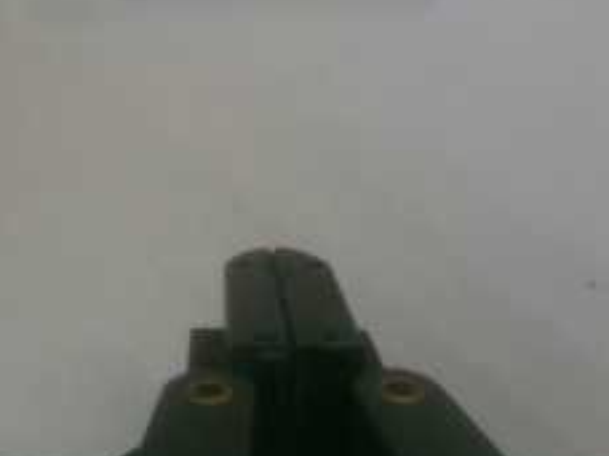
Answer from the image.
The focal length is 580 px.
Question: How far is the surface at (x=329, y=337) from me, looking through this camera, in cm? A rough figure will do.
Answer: 9 cm

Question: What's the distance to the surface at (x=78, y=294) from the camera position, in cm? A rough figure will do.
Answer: 17 cm

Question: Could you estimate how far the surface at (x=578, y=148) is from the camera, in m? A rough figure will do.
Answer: 0.22 m

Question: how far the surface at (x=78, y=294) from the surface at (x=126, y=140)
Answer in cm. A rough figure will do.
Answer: 6 cm

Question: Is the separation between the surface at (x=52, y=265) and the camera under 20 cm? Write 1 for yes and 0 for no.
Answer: 1

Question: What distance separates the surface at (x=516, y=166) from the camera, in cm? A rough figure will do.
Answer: 21 cm

